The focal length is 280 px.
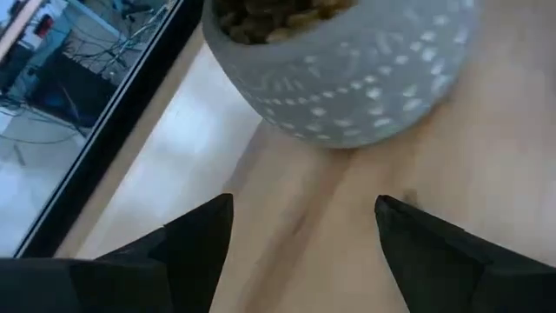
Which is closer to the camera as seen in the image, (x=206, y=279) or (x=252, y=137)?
(x=206, y=279)

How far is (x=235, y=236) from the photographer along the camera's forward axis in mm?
163

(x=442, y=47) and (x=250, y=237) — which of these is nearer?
(x=442, y=47)

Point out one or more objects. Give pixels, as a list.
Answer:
- pot (339,69)

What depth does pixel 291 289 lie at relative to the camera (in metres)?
0.133

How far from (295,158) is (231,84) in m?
0.097

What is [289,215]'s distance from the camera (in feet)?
0.492

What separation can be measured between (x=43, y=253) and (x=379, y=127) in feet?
1.084

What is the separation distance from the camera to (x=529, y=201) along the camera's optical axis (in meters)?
0.100

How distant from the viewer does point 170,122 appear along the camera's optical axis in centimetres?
25.0

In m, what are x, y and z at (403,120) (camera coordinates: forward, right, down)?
(0.113, 0.050, -0.016)

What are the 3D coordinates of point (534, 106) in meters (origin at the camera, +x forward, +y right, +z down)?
(0.111, 0.102, -0.021)

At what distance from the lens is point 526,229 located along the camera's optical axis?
3.86 inches

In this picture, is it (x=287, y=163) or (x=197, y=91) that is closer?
(x=287, y=163)

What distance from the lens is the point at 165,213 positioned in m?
0.204

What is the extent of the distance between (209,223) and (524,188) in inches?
4.44

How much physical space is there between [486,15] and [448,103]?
0.051 m

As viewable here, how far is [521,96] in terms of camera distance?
0.115m
